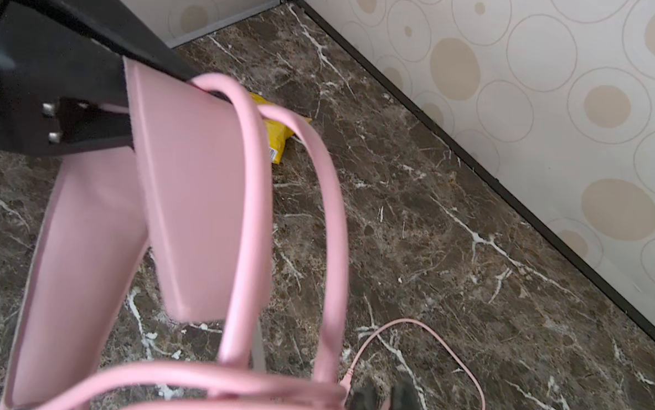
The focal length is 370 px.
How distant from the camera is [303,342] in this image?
0.499m

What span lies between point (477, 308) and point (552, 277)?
14.5 cm

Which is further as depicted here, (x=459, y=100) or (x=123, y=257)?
(x=459, y=100)

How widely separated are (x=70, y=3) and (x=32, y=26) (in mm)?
15

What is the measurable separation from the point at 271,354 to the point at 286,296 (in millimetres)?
70

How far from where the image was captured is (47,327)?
0.182 m

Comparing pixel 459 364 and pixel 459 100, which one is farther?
pixel 459 100

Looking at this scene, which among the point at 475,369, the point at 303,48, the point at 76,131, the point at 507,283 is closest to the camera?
the point at 76,131

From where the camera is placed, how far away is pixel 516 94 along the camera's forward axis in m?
0.543

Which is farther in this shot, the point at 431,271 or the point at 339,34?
the point at 339,34

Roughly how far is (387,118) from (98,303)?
568 mm

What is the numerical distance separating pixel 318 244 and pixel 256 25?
0.464 metres

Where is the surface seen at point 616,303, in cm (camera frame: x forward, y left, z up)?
(53.9, -46.6, -15.0)

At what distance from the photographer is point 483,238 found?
1.894 feet

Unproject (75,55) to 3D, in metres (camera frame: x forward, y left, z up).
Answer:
(0.135, 0.081, 0.046)

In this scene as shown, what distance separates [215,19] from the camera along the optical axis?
81.8 centimetres

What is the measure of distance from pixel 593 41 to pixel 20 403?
0.583 m

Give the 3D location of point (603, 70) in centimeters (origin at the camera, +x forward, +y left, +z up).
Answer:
(42.3, -35.4, 16.2)

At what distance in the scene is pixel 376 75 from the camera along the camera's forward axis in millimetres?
752

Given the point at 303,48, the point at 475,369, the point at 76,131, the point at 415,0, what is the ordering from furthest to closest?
the point at 303,48, the point at 415,0, the point at 475,369, the point at 76,131

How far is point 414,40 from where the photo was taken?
656mm

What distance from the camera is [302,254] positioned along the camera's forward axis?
0.554 meters

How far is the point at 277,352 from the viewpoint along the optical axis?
49.3cm
